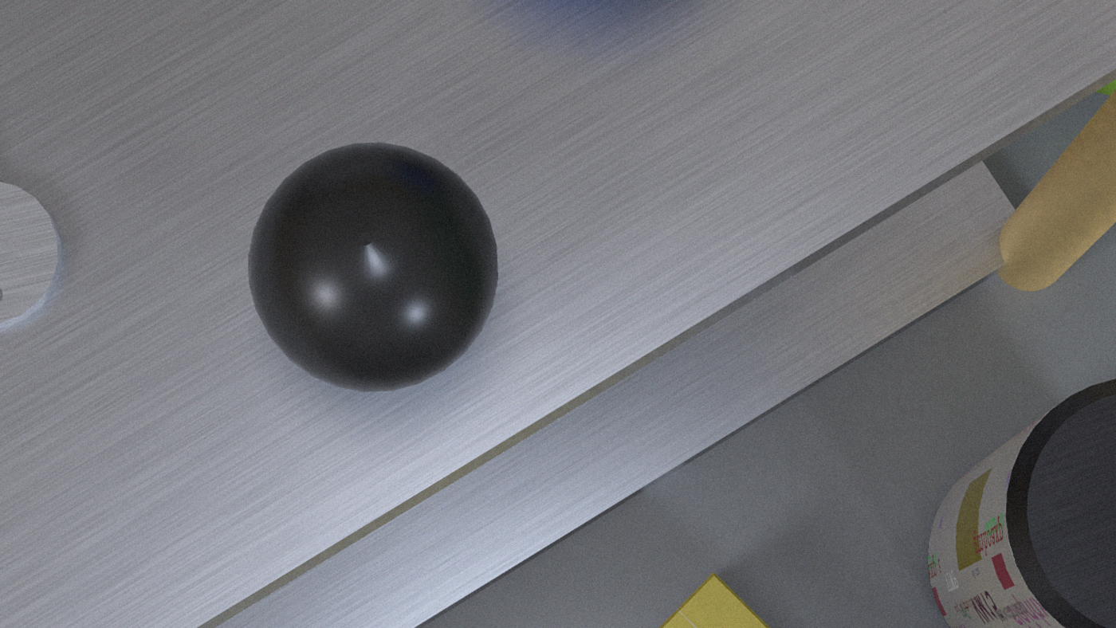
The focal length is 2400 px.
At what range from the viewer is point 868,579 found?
0.677 metres

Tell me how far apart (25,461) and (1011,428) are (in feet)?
1.125

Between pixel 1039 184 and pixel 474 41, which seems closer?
pixel 474 41

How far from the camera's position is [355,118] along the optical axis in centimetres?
44.0

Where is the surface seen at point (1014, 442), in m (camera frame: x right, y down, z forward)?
(0.112, 0.032, 0.588)

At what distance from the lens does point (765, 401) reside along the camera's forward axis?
67.4 cm

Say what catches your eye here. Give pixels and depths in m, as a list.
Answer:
- ball (373,267): 0.391 m

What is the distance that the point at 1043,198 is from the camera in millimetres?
625

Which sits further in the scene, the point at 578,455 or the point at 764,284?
the point at 578,455

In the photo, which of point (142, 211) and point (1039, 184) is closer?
point (142, 211)

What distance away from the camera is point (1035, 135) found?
703 millimetres

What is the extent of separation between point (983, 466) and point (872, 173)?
20.6 centimetres

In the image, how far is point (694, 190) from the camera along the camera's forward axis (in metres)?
0.438

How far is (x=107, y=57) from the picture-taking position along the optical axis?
441mm

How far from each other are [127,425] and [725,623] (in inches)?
9.84

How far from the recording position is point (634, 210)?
437 millimetres

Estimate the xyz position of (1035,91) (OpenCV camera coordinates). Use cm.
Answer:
(8.8, -4.1, 44.2)

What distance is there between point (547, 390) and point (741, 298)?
3.9cm
